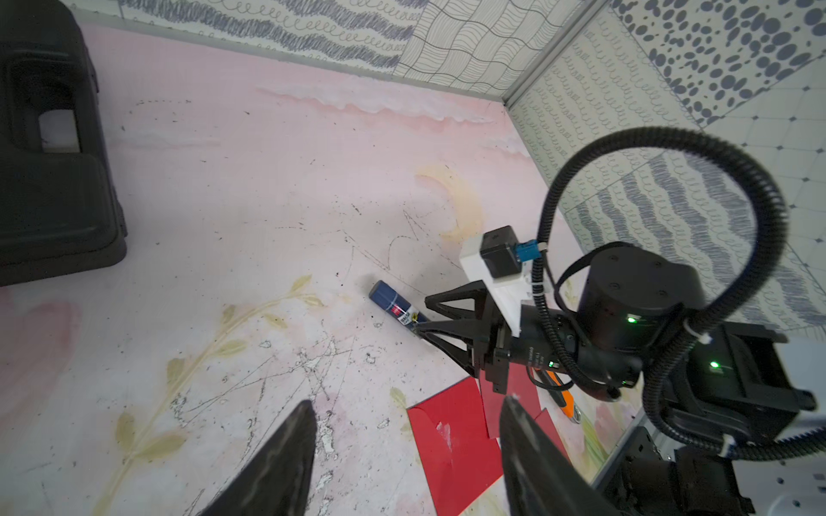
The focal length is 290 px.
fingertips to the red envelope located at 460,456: 305 mm
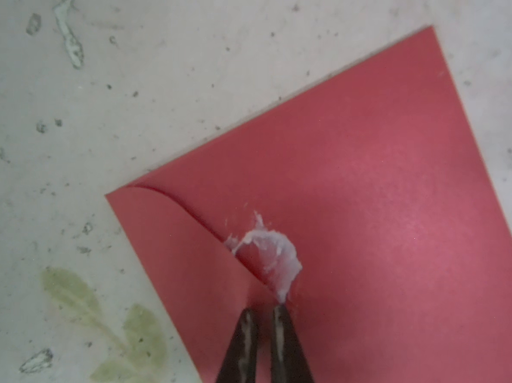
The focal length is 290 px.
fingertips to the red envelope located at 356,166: 57 mm
